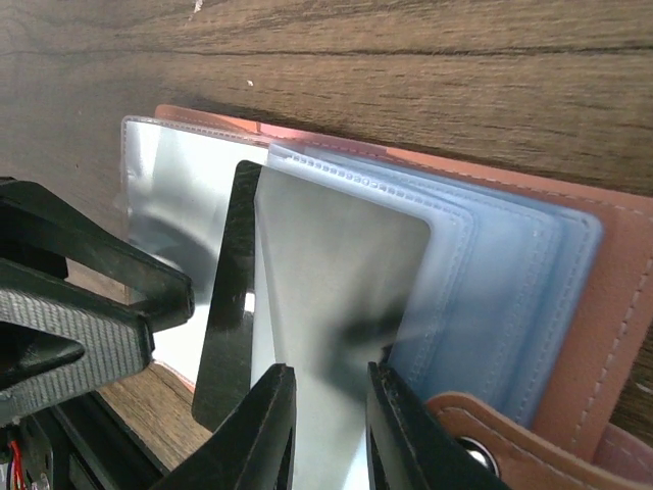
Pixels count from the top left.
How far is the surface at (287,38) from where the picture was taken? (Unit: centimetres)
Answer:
11.7
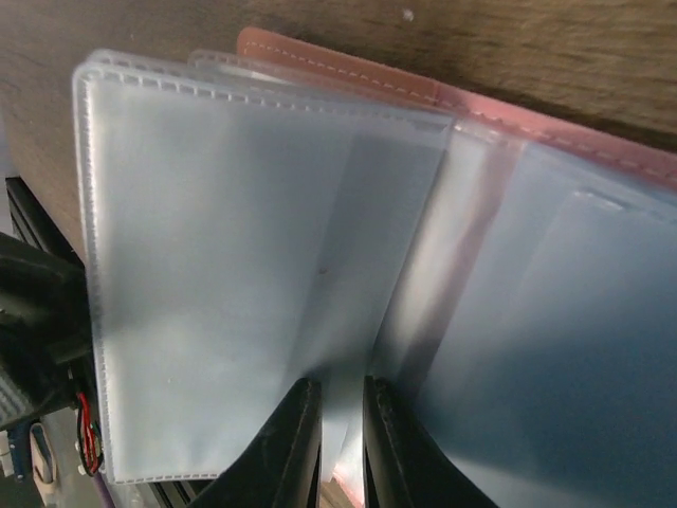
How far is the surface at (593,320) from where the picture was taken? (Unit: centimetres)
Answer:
6.1
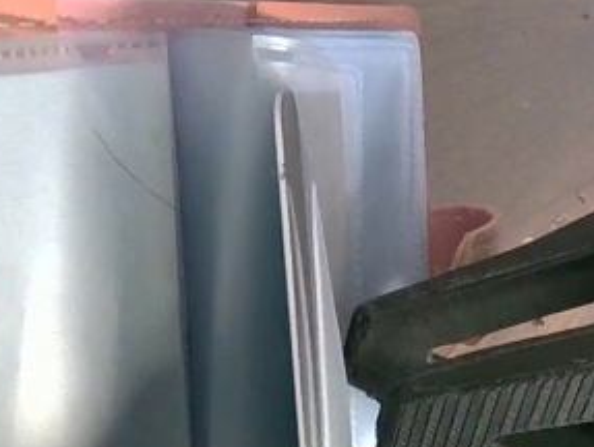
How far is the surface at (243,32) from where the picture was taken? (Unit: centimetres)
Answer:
10.7
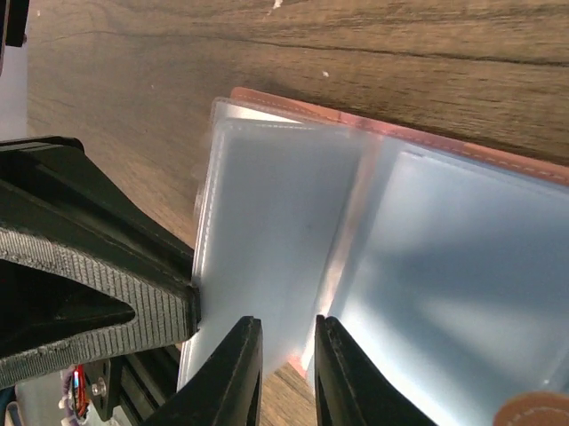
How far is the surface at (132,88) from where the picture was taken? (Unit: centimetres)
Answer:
24.0
